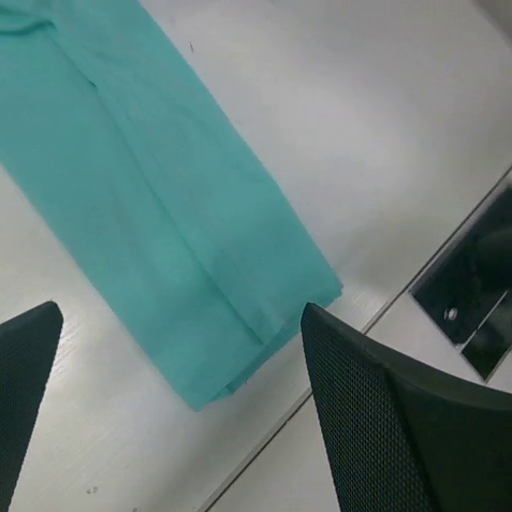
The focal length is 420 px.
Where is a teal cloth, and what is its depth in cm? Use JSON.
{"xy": [77, 91], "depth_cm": 40.1}
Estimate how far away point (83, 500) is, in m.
0.35
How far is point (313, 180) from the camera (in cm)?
44.2
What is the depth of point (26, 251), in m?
0.37
